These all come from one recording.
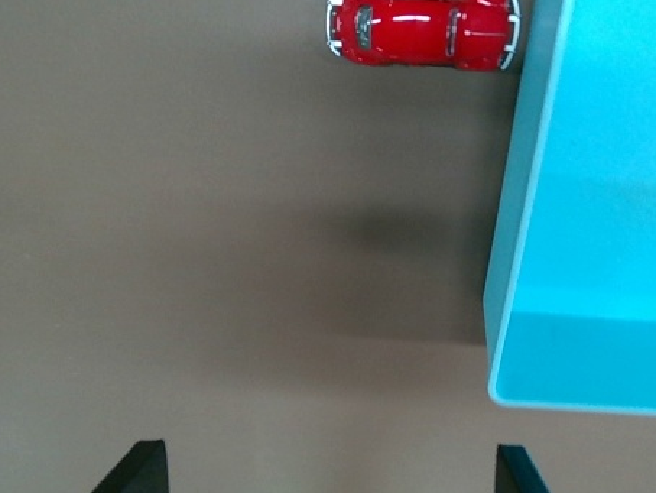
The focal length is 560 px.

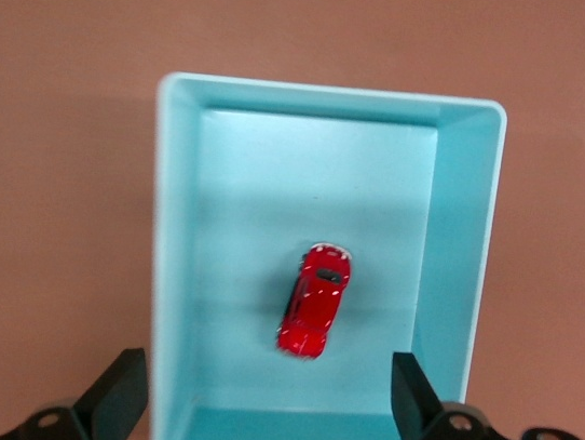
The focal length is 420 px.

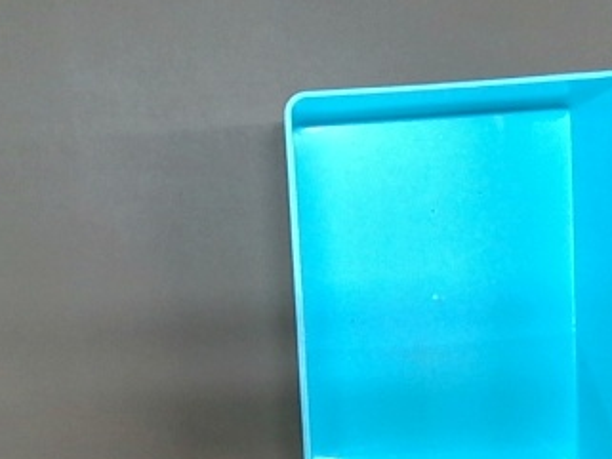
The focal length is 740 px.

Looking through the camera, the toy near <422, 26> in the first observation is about 32.2 cm away.
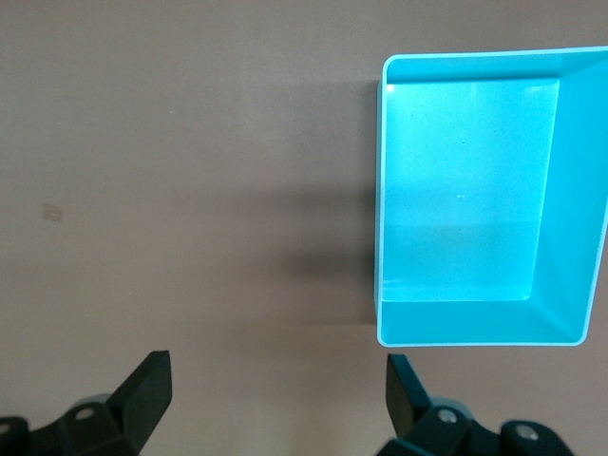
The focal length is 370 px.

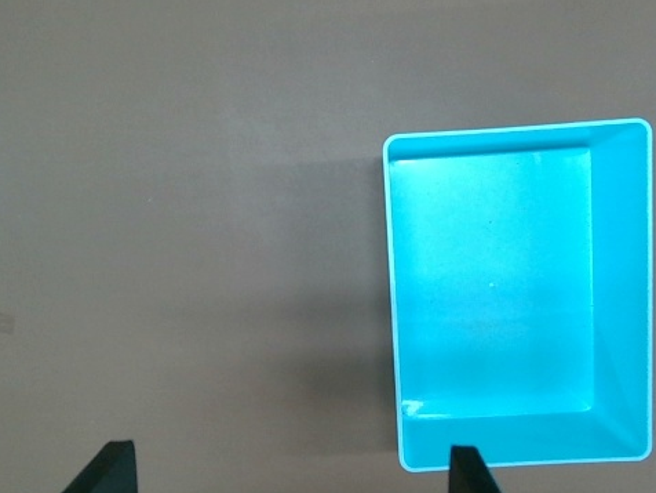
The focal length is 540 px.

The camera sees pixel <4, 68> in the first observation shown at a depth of 39.3 cm.
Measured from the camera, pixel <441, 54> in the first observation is 33.0 cm away.
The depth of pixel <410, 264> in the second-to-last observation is 51.2 cm.
